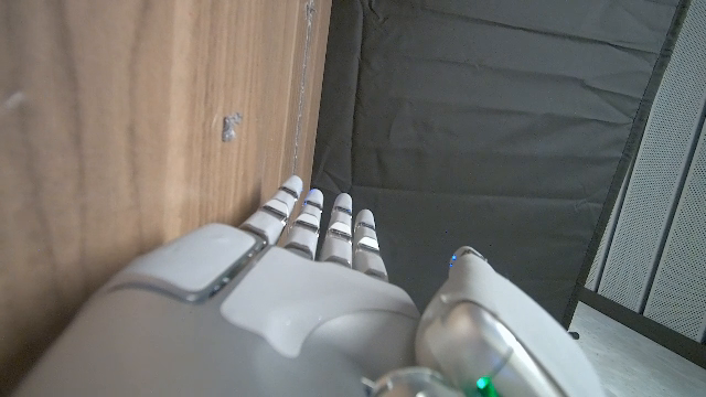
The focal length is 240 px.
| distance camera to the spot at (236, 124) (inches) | 5.4 |
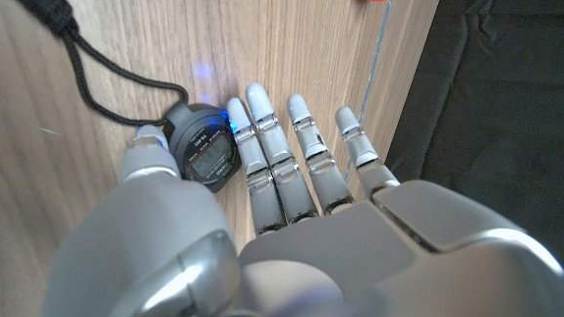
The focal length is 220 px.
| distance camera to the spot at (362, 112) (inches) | 15.1 |
